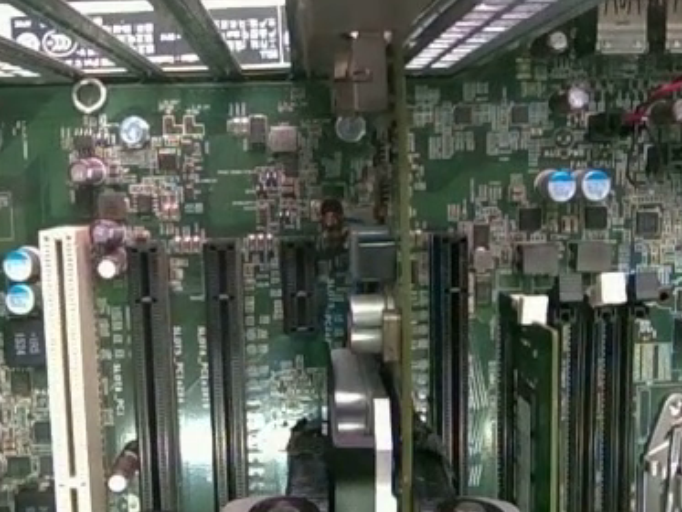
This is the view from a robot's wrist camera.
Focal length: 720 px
Input: How far is the spot at pixel [496, 21] from me, looking through this camera? Tell me briefly.
Output: I'd say 12.1 centimetres.
Input: Guess how far the spot at pixel [628, 405] is from the lens. Tell me briefly.
Output: I'd say 20.5 centimetres.
Input: So how far away from us is the spot at pixel [648, 386] in this picture? Tell me briefly.
Output: I'd say 20.9 centimetres.
